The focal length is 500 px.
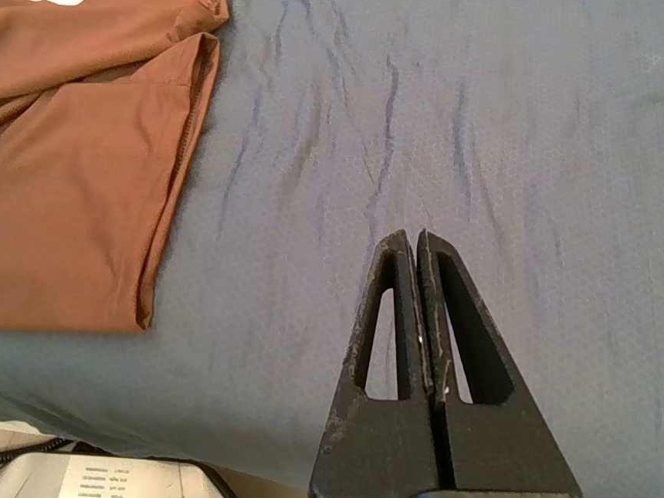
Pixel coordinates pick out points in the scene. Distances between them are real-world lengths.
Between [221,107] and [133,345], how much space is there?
0.214 m

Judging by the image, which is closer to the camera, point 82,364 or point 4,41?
point 82,364

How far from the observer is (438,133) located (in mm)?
398

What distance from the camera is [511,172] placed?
0.374 meters

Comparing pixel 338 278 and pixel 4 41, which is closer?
pixel 338 278

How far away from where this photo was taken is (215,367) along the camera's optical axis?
342 mm

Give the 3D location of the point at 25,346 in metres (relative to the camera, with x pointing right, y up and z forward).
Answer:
(-0.218, -0.070, 0.369)

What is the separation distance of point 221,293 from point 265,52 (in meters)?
0.240

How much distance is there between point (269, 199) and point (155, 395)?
163 millimetres

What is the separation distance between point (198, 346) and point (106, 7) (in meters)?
0.370

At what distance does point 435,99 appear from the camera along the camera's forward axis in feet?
1.361

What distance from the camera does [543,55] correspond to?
430 mm

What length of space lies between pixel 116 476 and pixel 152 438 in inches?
12.49

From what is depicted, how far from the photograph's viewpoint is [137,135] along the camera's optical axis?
0.434 m

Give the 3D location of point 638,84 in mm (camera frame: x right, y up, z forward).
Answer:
(263, 141, 403)

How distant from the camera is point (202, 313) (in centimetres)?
35.9

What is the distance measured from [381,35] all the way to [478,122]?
136 millimetres

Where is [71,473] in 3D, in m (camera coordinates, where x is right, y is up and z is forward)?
(-0.317, -0.275, 0.622)

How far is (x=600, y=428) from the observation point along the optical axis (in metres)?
0.285

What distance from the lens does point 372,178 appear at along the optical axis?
0.386 m

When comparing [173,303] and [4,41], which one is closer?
[173,303]
